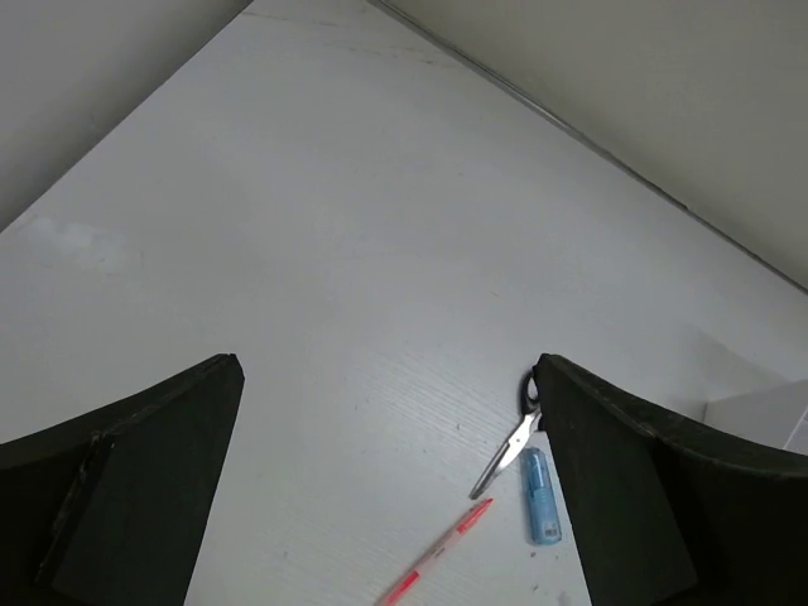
**Question:** The pen located at (472, 516) is on the left or the right of the end effector?
**Answer:** Right.

**Question:** Suppose you drive the end effector forward by 0.8 inches. Would you still come up short of the pen located at (472, 516)? Yes or no?
**Answer:** Yes.

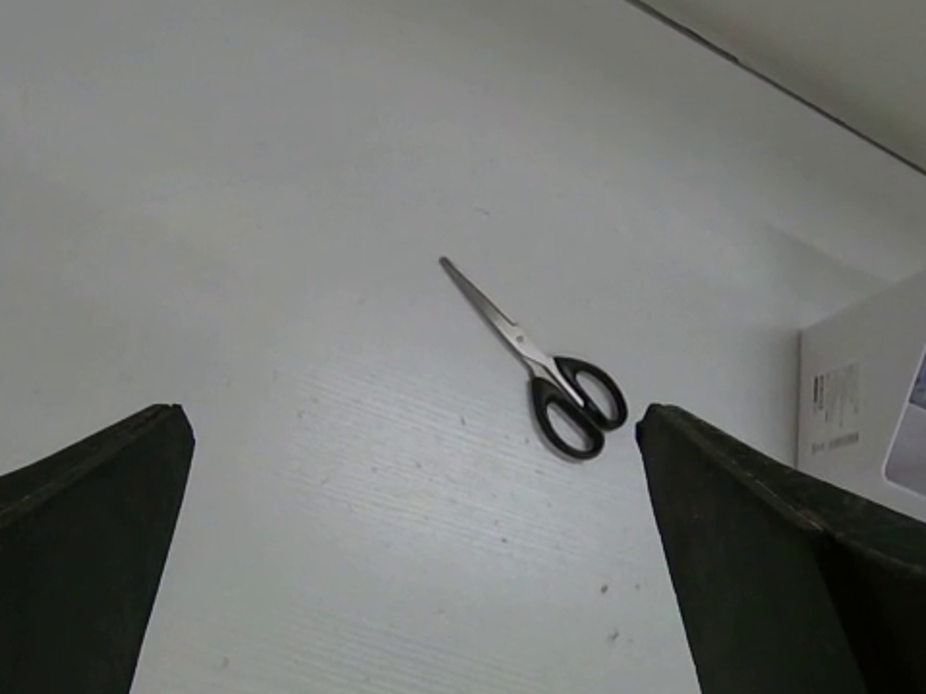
**Question:** The scissors is on the left or the right of the end effector?
**Answer:** Right.

**Question:** Suppose you drive the end effector forward by 10 inches. Would you still come up short of the scissors? Yes or no?
**Answer:** No.

